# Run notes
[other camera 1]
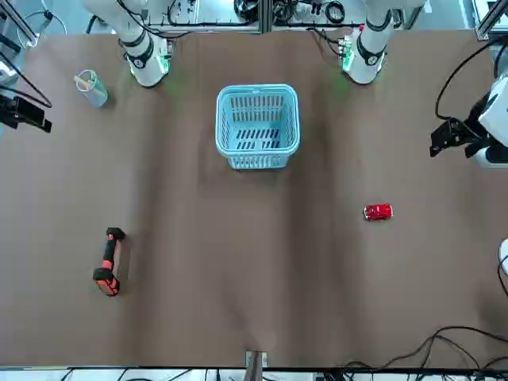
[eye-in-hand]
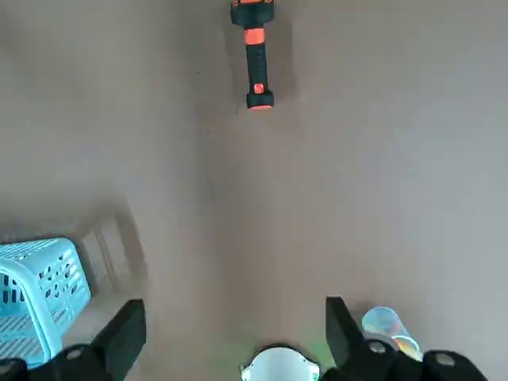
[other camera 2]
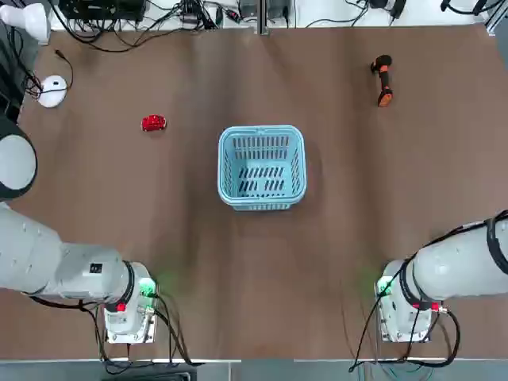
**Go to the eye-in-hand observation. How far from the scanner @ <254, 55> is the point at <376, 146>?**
28.9 cm

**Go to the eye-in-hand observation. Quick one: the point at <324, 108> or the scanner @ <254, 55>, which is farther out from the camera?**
the point at <324, 108>

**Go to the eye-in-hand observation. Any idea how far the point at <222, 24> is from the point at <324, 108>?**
23.8 cm

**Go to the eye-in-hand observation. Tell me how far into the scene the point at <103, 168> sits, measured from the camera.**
63.8 cm

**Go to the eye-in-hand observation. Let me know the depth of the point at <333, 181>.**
62.1 cm

